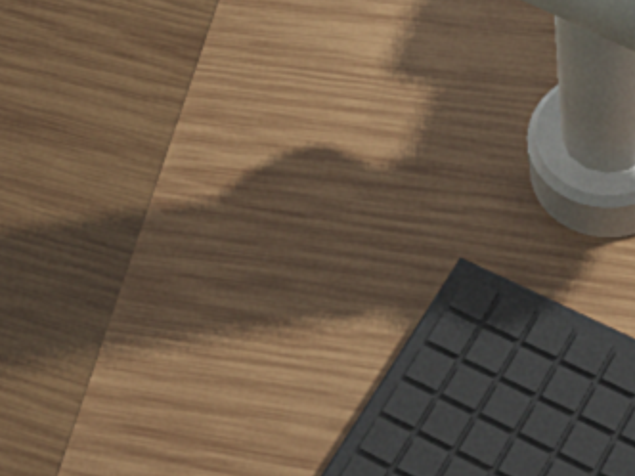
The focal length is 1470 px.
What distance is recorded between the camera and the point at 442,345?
638 mm

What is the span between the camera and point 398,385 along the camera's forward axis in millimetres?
632

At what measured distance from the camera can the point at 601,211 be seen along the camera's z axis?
2.115 ft

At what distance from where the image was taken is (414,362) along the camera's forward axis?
0.636 m

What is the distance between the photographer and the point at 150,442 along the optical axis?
659mm

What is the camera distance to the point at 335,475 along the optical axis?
0.620 m

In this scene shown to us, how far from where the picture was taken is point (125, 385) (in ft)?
2.215
